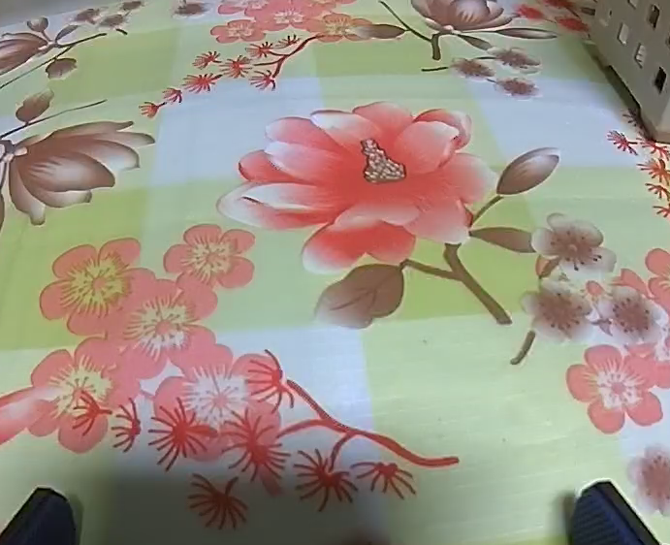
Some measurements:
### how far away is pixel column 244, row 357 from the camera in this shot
13.7 cm.

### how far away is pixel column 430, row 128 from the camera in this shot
19.8 cm.

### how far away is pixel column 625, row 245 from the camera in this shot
16.3 cm.

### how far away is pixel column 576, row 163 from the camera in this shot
18.9 cm.

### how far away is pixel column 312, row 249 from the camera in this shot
16.0 cm.

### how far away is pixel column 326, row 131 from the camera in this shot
19.6 cm.

